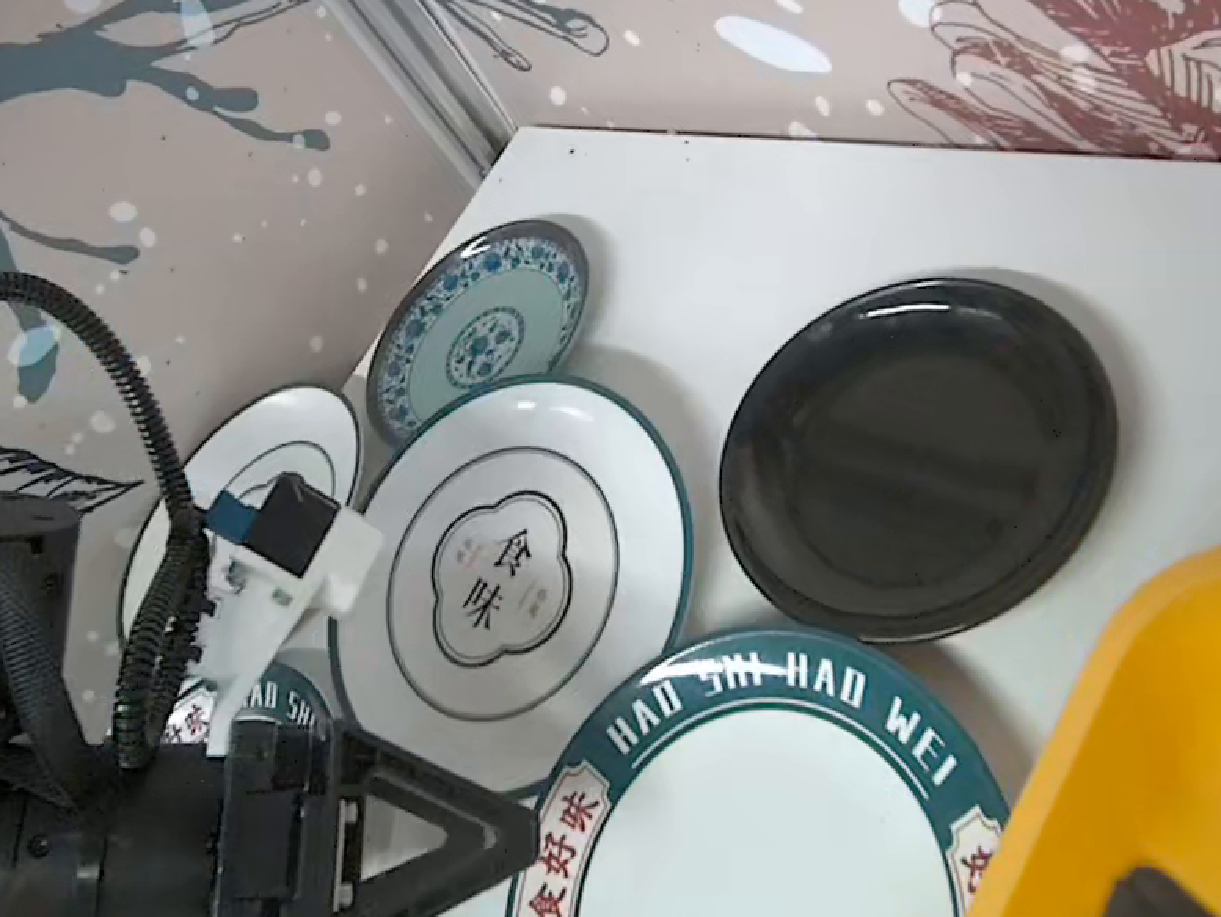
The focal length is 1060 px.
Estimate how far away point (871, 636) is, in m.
0.371
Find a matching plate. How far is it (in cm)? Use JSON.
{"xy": [774, 814], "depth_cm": 37.0}
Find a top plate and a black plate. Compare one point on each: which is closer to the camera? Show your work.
Top plate: at (492, 310), depth ~ 62.0 cm
Black plate: at (920, 434), depth ~ 42.3 cm
Comparison: 42.3 < 62.0
Answer: black plate
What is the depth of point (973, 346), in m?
0.424
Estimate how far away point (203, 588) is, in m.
0.329
